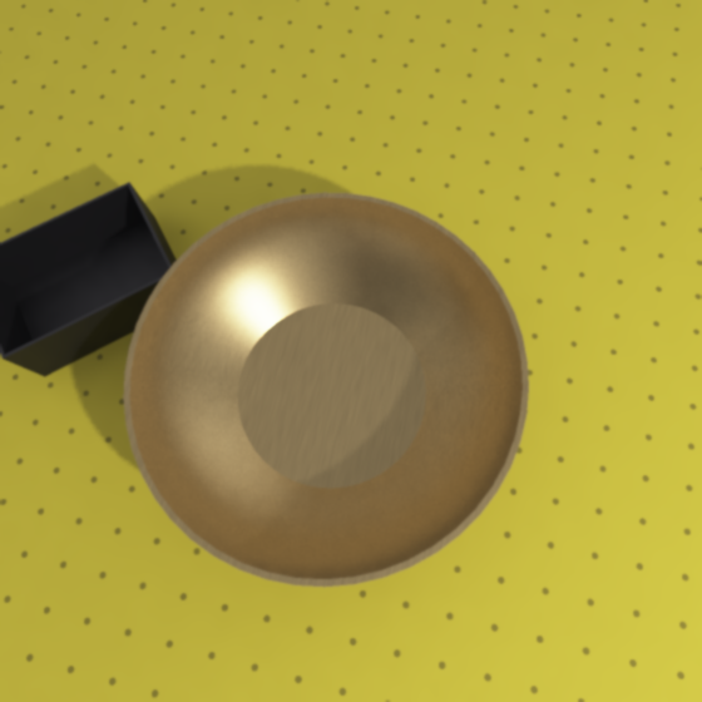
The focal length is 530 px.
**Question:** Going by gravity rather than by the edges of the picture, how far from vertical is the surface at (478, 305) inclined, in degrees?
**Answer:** 31 degrees

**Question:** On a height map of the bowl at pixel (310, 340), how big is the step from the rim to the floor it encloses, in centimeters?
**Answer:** 6.3 cm

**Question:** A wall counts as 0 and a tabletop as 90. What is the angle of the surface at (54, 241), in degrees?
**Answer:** 0 degrees

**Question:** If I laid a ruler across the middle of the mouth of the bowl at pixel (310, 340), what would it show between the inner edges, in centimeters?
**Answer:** 23.7 cm

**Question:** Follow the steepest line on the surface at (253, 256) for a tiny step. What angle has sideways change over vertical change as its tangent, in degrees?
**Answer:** 38 degrees

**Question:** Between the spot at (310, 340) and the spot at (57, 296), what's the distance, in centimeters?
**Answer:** 20.2 cm

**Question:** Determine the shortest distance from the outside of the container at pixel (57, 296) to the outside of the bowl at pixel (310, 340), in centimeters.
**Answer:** 1.1 cm

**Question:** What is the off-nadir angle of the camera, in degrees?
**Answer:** 17 degrees

